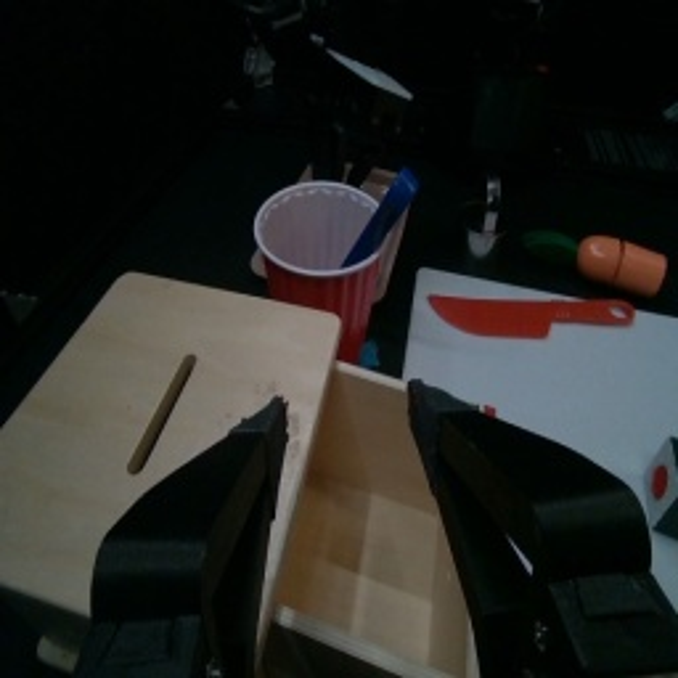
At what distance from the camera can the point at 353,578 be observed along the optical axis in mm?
238

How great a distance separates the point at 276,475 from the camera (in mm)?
129

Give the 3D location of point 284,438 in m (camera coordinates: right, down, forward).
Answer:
(-0.019, 0.024, 0.140)

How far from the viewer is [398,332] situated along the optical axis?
1.195 feet

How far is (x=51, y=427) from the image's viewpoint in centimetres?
18.5

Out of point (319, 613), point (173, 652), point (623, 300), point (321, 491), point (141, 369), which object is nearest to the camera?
point (173, 652)

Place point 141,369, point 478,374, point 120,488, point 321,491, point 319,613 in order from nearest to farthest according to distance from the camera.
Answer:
point 120,488 → point 141,369 → point 319,613 → point 321,491 → point 478,374

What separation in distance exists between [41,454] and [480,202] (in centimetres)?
38.8

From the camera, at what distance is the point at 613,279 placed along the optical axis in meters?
0.384

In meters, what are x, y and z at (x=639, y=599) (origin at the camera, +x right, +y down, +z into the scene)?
(0.051, 0.032, 0.068)

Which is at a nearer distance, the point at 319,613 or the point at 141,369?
the point at 141,369

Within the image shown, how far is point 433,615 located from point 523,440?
0.162 meters

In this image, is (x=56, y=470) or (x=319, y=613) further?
(x=319, y=613)

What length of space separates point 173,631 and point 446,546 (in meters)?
0.191

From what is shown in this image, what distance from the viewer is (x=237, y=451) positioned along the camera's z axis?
10.3 centimetres

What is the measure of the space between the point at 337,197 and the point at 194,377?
16.4 centimetres

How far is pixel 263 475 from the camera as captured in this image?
0.371 ft

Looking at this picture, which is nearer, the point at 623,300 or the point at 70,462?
the point at 70,462

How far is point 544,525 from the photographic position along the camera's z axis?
0.071 metres

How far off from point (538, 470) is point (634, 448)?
0.896 feet

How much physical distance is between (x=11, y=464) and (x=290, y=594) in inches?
5.67

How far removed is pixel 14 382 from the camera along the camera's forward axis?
1.094 feet

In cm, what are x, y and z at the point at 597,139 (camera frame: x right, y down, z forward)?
(37.6, -22.7, 59.0)
